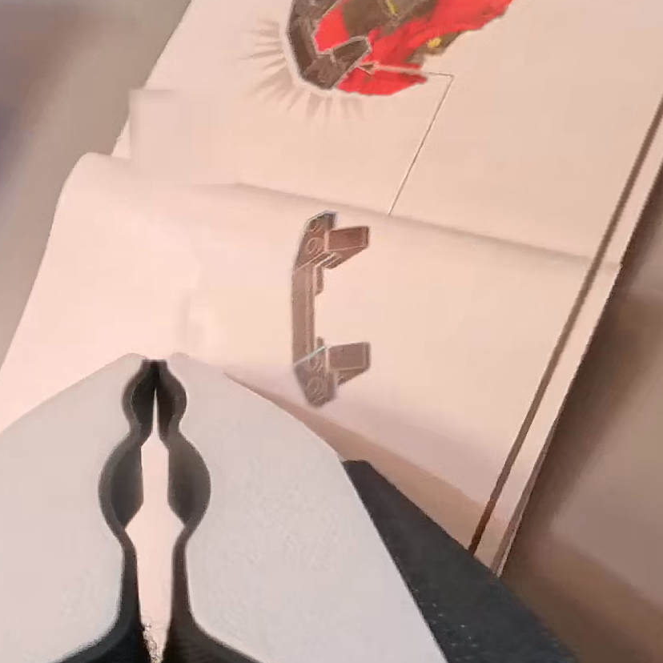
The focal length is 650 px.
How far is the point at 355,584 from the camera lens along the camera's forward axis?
77 millimetres

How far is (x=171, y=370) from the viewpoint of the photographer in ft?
0.379

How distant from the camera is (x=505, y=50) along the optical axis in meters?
0.175

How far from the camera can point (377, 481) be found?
9.5 cm
